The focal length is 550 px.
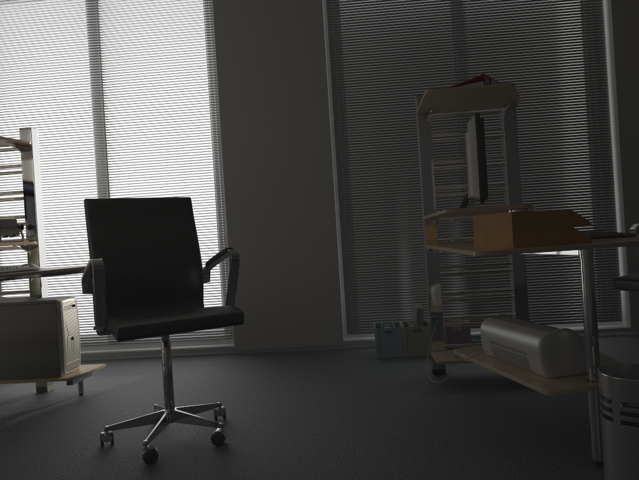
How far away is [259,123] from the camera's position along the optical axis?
13.2ft

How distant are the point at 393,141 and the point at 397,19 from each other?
89 centimetres

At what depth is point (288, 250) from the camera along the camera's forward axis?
4.02 m

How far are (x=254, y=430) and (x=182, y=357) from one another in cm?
181

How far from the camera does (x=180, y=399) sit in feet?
9.64

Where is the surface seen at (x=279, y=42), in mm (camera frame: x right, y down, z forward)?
(-287, -1432, 4012)

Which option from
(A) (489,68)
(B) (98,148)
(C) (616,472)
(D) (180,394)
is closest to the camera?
(C) (616,472)

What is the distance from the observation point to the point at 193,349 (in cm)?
408

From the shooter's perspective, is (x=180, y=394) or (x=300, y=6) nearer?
(x=180, y=394)

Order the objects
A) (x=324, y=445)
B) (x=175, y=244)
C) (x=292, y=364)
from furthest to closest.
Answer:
(x=292, y=364), (x=175, y=244), (x=324, y=445)

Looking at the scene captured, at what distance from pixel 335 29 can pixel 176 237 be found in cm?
225

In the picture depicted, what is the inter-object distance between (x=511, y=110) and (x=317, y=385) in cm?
185

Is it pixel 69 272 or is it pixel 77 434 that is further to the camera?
pixel 69 272

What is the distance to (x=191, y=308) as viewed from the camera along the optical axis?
2.59m

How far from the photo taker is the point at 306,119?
400 centimetres

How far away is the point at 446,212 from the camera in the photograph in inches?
89.1

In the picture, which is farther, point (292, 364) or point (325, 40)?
point (325, 40)

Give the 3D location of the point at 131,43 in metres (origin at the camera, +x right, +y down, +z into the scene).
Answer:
(-1.42, -1.49, 4.19)

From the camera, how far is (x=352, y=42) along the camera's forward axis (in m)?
4.04

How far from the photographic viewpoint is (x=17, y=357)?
3033 mm

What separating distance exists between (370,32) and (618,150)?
1.94 meters

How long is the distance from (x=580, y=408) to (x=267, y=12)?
3.25 meters

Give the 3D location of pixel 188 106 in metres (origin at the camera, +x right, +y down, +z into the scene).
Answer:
(-1.01, -1.02, 4.26)
